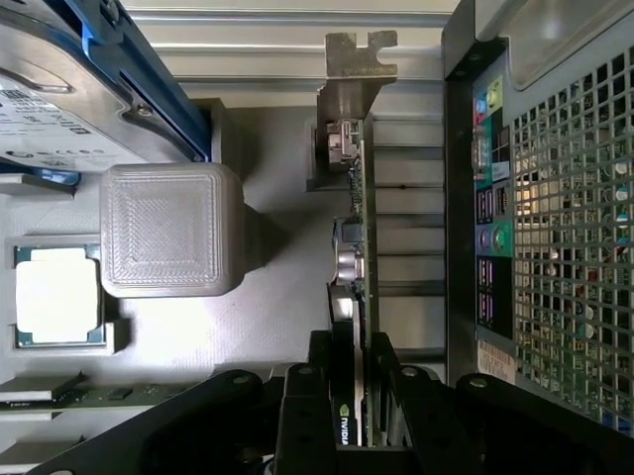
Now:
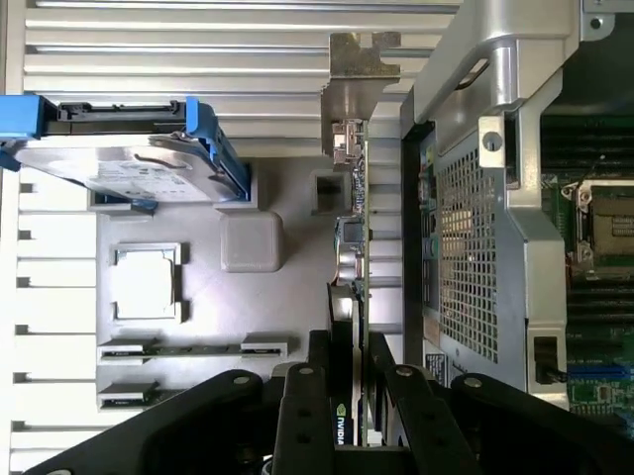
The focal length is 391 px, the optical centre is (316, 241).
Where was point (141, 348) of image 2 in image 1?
[49, 396]
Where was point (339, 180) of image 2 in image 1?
hidden
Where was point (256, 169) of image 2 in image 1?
[218, 117]
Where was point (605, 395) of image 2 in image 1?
out of view
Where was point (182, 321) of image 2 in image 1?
[117, 349]
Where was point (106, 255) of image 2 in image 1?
[2, 254]
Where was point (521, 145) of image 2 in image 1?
out of view
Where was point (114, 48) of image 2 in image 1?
out of view
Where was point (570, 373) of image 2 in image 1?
out of view
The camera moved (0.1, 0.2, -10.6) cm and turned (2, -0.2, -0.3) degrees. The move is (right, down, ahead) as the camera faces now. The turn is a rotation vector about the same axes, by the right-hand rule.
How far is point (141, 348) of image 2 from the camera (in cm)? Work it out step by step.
In image 1: (49, 396)
Lens distortion: small
Corrected for the turn = (49, 396) rotated by (-2, 0.2, 0.3) degrees = (46, 410)
Parallax in x = 46 - 141 = -95 px
Pixels from centre = 46 - 316 = -270 px
Depth = (focal length * move right - pixels from centre * move ahead) / parallax = (391 * 0.1 - (-270) * (-10.6)) / (-95) = (39.1 - 2862) / (-95) = -2822.9 / (-95) = 29.7 cm
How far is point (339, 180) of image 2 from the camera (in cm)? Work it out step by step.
In image 1: hidden, so can't triangulate
Estimated depth ≈ 29.9 cm
